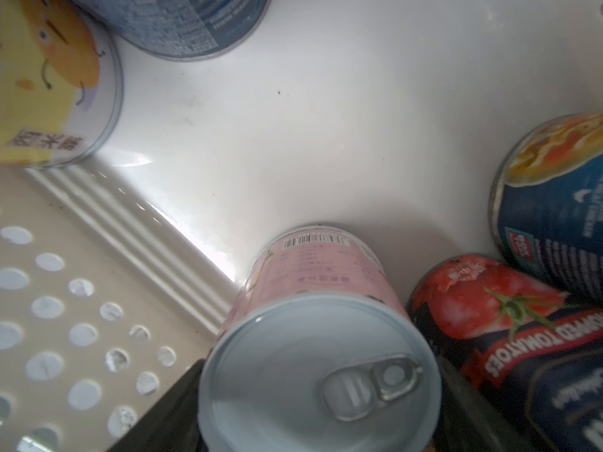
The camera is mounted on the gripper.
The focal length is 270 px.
Tell which is farther away: the spot at pixel (279, 375) or the spot at pixel (439, 354).
1) the spot at pixel (439, 354) 2) the spot at pixel (279, 375)
-> 1
From the camera, how far is the spot at pixel (99, 65)?
1) 4.3 in 2) 2.4 in 3) 1.4 in 4) 0.8 in
-> 1
In this image, which is closer: the spot at pixel (432, 124) or the spot at pixel (482, 424)?
1) the spot at pixel (482, 424) 2) the spot at pixel (432, 124)
-> 1
What's the z-distance of the spot at pixel (438, 47) from the camera?
1) 4.7 in 2) 8.7 in
-> 1
